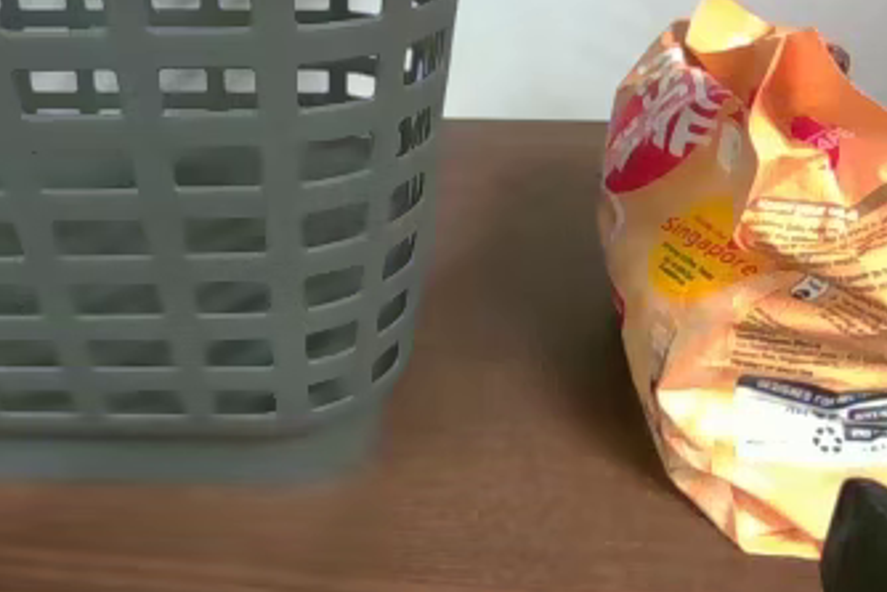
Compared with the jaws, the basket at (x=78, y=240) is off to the left.
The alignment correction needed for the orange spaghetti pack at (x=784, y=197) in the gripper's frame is 11.4 cm to the right and 2.9 cm down.
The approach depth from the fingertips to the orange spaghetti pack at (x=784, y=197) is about 15.6 cm.
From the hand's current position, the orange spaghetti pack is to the right.
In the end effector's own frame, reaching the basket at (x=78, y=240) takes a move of 9.1 cm to the left, 4.2 cm down and 15.4 cm forward.
